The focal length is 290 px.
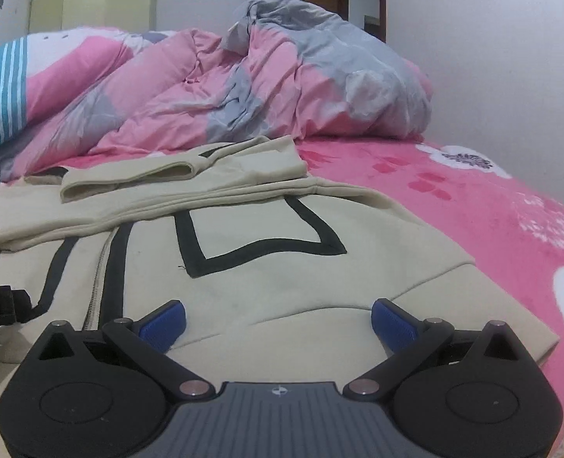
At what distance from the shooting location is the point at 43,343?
0.059 m

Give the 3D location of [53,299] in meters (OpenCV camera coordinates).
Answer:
(-0.144, 0.043, 0.137)

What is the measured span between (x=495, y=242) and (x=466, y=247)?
4.5 centimetres

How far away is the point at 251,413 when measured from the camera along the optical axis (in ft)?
0.157

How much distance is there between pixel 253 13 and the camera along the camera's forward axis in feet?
2.014

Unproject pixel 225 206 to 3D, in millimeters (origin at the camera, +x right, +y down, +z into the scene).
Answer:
(-52, -21, 265)

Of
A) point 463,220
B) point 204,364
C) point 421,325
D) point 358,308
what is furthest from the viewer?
point 463,220

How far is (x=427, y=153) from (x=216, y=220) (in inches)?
19.99

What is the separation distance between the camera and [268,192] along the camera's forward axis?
280 mm

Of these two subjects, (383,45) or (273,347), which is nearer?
(273,347)

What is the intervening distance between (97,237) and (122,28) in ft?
7.091

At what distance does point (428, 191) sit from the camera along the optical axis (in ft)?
1.105

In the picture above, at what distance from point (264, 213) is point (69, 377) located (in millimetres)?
212

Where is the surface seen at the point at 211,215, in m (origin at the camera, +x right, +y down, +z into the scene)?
(-0.060, -0.011, 0.241)

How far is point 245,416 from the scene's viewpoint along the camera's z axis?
0.047 m

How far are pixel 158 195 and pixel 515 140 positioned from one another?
4.404 feet

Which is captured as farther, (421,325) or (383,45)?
(383,45)

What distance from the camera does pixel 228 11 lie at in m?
1.921

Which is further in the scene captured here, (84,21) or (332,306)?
(84,21)

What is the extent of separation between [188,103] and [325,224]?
431mm

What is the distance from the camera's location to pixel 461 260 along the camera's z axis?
0.165 metres

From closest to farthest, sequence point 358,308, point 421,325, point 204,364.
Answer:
point 421,325, point 204,364, point 358,308

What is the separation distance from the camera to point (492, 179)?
405 millimetres
